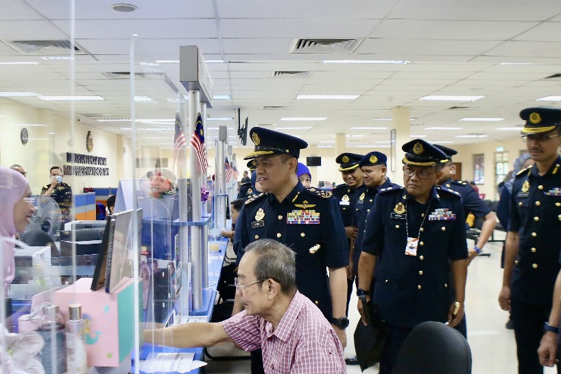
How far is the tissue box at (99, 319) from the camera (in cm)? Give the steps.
Edge pixels: (89, 278), (89, 366)
Physical size ~ 21.4 cm
Size in the image = 366 - 278 = 88 px
Focal length ~ 540 px
Distance from the camera = focal length * physical size / size in the image = 540 * 21.4 / 88 = 131.3 cm
